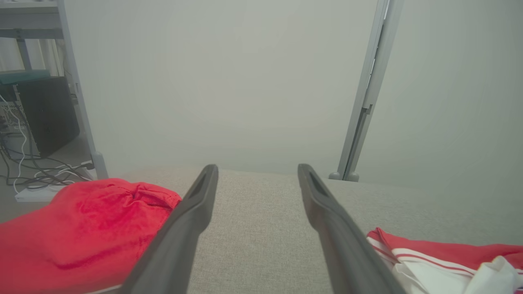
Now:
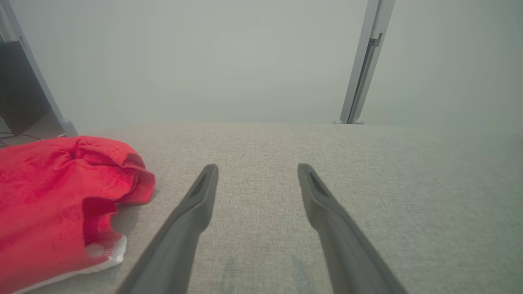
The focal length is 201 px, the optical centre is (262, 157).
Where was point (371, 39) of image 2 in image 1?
[363, 108]
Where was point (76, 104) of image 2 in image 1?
[110, 140]
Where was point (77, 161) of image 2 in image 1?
[139, 202]
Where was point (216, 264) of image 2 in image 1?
[232, 283]
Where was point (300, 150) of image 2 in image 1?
[296, 203]
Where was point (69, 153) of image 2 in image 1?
[132, 195]
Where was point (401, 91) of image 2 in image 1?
[391, 151]
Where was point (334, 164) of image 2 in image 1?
hidden
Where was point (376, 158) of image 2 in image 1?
[355, 214]
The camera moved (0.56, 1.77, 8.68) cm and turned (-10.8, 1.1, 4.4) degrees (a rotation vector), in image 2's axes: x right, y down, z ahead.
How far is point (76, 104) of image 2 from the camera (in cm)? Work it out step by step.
Match in image 1: (110, 140)
Lens distortion: too large to triangulate
Estimated depth ≈ 61.8 cm
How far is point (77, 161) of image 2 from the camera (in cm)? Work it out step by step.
Match in image 1: (139, 202)
Lens distortion: too large to triangulate
Estimated depth ≈ 17.1 cm
